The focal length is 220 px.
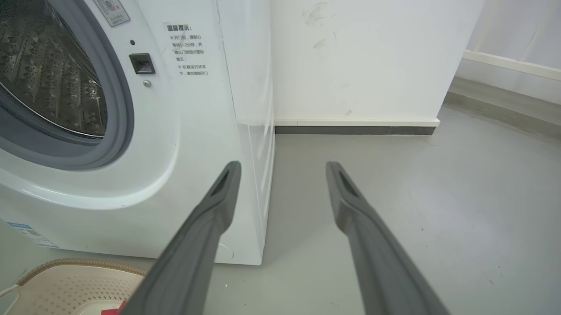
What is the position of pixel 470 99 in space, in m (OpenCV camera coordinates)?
(0.962, -0.281, 1.061)

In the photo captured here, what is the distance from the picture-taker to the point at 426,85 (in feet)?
2.573

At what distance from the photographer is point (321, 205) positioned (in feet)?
2.178

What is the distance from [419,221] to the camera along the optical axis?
1.992 feet

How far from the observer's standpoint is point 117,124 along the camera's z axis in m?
0.290

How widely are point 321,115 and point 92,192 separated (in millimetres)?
767

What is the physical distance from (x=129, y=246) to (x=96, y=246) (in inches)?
3.80

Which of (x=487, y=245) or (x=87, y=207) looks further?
(x=487, y=245)

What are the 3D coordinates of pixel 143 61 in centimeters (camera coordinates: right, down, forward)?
(-15.1, -10.4, 23.7)

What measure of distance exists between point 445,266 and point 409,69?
0.626m

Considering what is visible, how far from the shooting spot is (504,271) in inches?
19.12

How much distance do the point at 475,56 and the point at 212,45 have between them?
152.7 cm

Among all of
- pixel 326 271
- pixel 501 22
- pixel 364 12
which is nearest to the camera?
pixel 326 271

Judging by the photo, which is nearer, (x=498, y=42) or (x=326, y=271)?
(x=326, y=271)

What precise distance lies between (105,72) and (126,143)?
4.27 inches

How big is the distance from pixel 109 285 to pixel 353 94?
2.974ft

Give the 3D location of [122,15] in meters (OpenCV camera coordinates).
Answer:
(-0.156, -0.139, 0.210)

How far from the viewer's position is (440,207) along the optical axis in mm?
641

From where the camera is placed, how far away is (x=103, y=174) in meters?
0.363

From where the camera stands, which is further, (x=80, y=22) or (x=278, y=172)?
(x=278, y=172)

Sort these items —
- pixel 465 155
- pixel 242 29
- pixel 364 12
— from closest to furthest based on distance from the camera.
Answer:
pixel 242 29, pixel 364 12, pixel 465 155

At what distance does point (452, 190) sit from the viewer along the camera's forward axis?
68.6cm

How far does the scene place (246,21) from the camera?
30.3 centimetres
